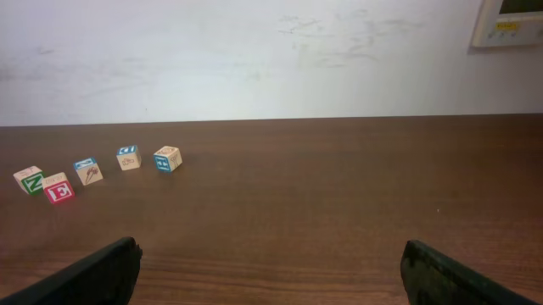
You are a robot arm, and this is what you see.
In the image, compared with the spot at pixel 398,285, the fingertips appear higher.
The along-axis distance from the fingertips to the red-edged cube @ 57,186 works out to 0.268 metres.
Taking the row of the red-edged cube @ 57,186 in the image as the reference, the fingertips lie below it.
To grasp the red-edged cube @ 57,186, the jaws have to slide left.
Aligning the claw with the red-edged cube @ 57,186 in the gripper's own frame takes 0.312 metres left and 0.142 metres down.
